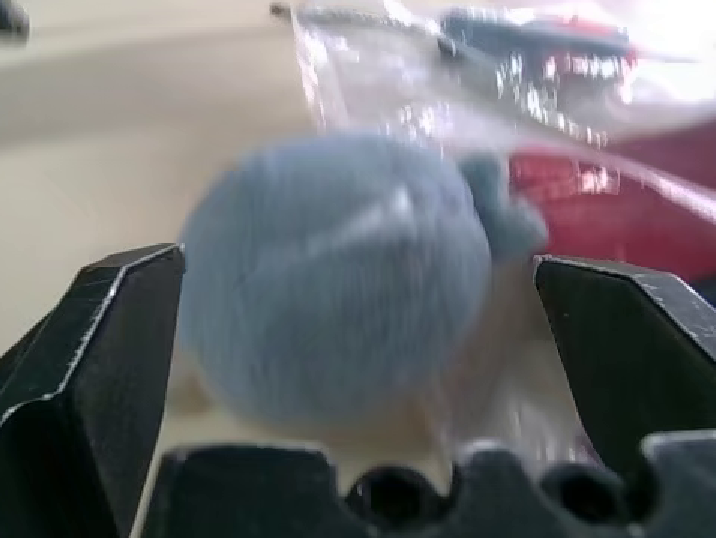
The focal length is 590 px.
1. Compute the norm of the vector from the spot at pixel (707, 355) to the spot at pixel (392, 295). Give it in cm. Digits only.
7.2
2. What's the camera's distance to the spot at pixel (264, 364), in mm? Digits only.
130
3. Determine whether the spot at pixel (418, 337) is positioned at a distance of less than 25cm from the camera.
Yes.
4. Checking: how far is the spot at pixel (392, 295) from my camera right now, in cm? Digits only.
13.1
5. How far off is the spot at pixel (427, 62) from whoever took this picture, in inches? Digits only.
10.4
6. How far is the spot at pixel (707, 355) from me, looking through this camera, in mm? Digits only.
66
